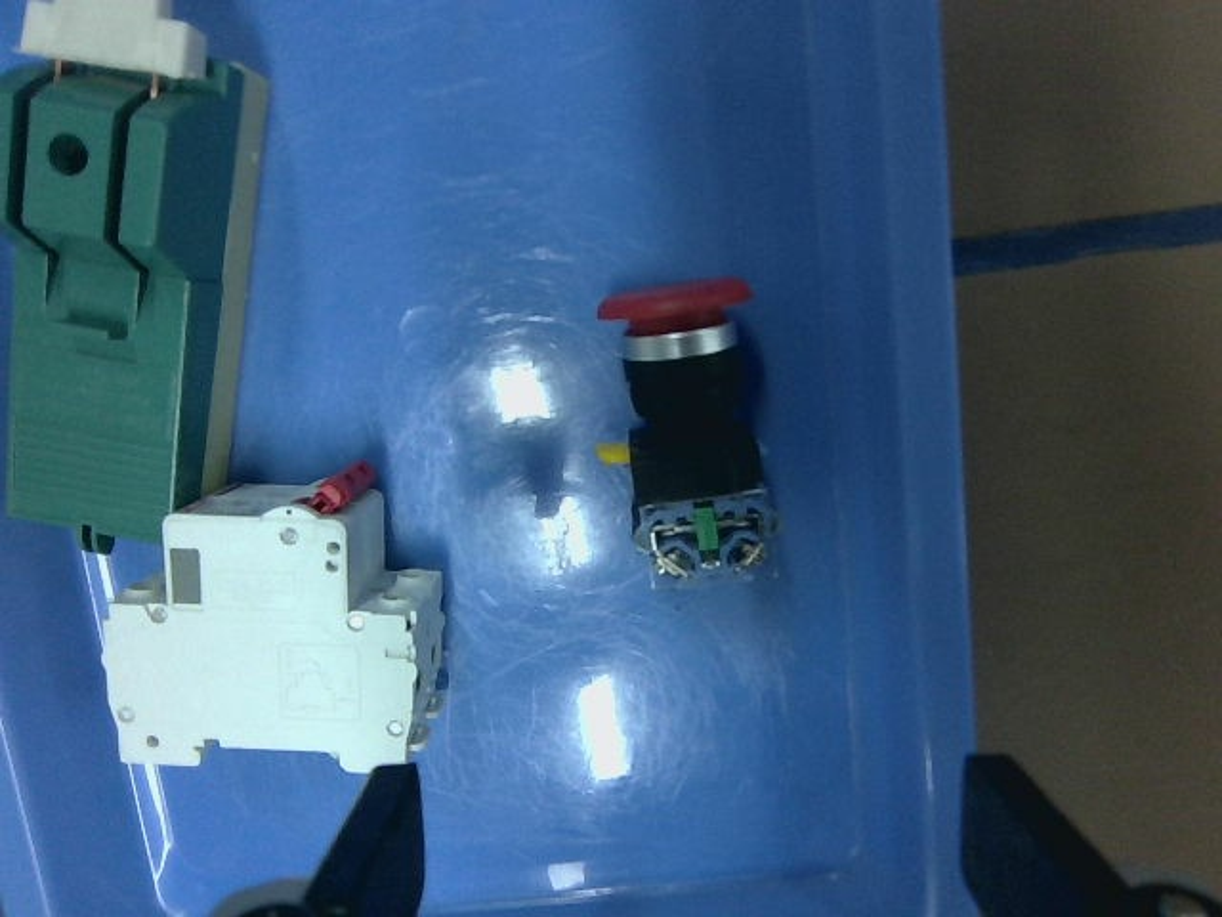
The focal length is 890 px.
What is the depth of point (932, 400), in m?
0.215
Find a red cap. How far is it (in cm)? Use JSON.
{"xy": [684, 306], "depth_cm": 20.8}
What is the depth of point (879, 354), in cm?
22.4
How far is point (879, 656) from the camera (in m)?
0.243
